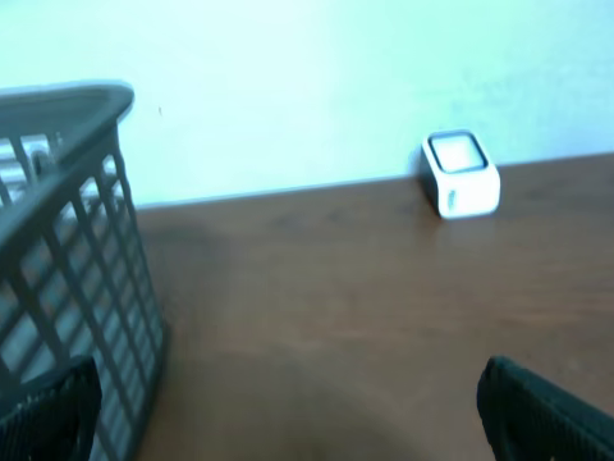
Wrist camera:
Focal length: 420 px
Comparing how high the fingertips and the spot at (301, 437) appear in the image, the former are higher.
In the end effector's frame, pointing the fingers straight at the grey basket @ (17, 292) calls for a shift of 0.132 m to the left and 0.042 m down.
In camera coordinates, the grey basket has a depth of 0.200 m.
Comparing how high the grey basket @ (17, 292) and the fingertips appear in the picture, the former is higher.
